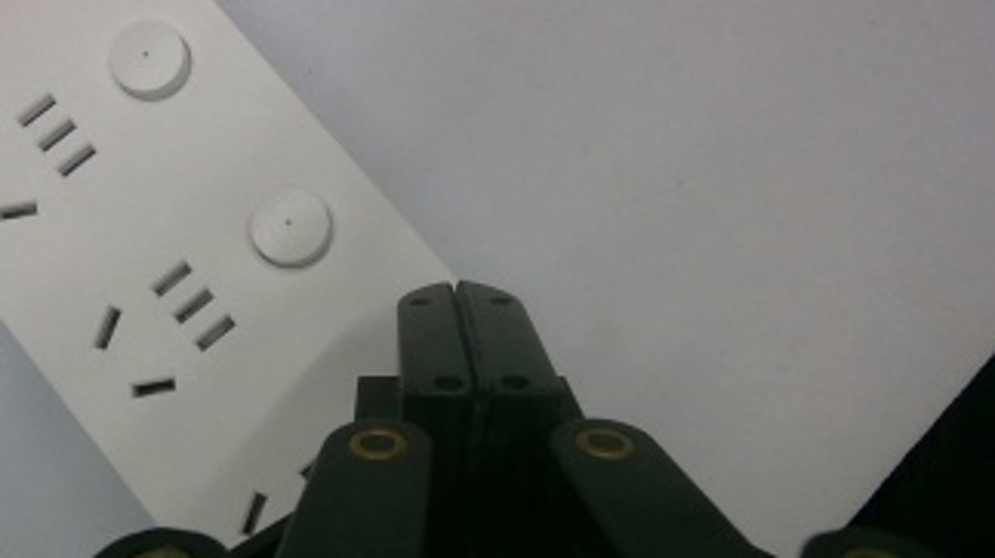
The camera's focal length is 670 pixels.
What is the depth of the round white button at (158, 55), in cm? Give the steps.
True size ≈ 1.4 cm
Endpoints: (115, 77), (184, 43)
Size in the image = √((184 − 115)² + (77 − 43)²) = 77 px
Distance = focal length × true size ÷ size in the image = 670 × 1.4 ÷ 77 = 12.2 cm
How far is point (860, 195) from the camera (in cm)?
15.0
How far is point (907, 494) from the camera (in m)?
0.142
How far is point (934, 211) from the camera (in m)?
0.149
